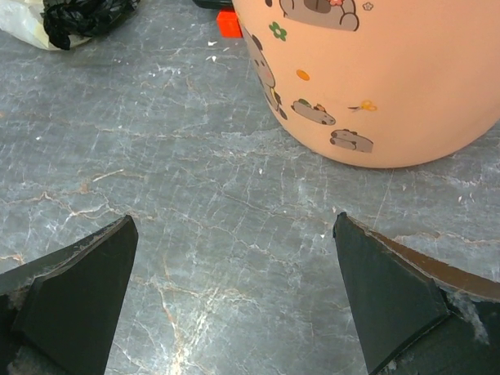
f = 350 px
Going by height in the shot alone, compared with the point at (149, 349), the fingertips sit higher.
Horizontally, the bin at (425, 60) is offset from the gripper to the right.
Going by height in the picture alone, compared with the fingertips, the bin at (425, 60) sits higher.
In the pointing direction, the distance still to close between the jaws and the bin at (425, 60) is 7 centimeters.
